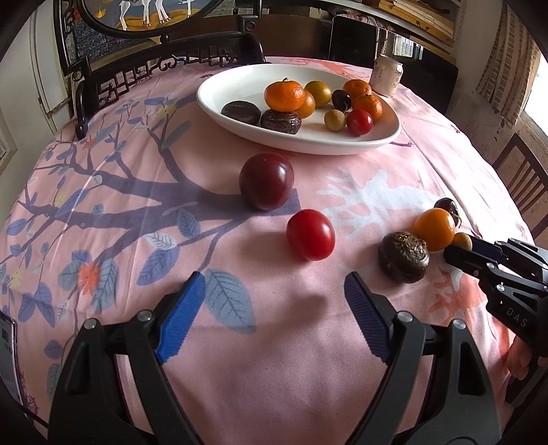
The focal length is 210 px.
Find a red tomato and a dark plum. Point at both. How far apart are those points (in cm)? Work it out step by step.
Red tomato: pixel (311, 234), depth: about 12.0 cm
Dark plum: pixel (266, 180), depth: about 13.5 cm
Gap across the image: about 4.3 cm
Depth gap = 13.5 - 12.0 = 1.5 cm
Distance = sqrt(gap across the image^2 + depth gap^2) = sqrt(4.3^2 + 1.5^2) = 4.6 cm
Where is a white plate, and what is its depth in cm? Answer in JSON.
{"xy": [219, 99], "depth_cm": 23.2}
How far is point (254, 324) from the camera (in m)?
0.109
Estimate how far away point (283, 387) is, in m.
0.088
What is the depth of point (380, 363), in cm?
9.5
